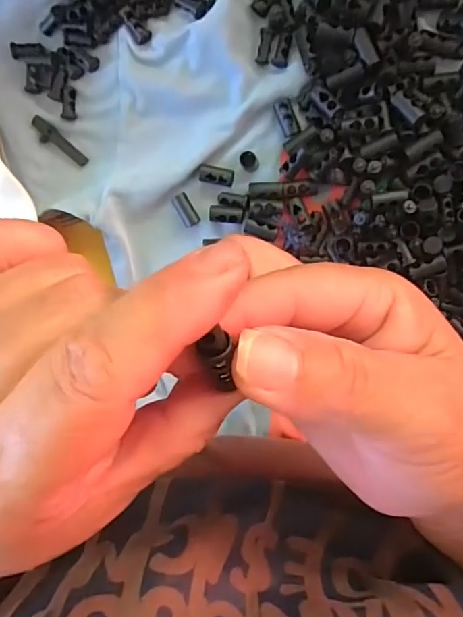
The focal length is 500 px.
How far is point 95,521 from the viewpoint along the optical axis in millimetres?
141

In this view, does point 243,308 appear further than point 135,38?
No

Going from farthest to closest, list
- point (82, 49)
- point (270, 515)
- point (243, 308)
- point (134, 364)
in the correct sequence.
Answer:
point (82, 49) > point (270, 515) > point (243, 308) > point (134, 364)

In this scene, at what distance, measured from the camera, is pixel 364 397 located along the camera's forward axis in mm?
124

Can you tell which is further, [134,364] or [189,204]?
[189,204]

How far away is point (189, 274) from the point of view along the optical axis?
10.8 cm

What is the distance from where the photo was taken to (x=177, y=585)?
0.178 meters

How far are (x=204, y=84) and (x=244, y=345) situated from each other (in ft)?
0.616

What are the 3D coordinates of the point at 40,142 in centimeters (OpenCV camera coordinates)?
(-10.5, -9.2, 27.4)

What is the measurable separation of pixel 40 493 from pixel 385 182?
22.3 centimetres

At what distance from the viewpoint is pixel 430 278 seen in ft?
0.826

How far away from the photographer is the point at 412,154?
244mm

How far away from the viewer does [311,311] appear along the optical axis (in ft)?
0.456

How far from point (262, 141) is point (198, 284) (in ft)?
0.597

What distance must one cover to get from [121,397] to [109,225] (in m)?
0.185

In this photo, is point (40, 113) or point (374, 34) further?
point (40, 113)

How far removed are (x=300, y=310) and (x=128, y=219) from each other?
16.0 cm

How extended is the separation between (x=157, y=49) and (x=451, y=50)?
14.6 cm

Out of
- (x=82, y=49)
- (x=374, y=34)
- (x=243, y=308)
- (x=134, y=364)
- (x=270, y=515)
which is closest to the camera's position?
(x=134, y=364)

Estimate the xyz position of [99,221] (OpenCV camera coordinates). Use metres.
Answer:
(-0.071, -0.047, 0.267)

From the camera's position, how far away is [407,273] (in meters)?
0.252

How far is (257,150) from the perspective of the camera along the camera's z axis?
0.876ft

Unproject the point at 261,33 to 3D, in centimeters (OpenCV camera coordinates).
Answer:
(1.5, -14.0, 25.3)
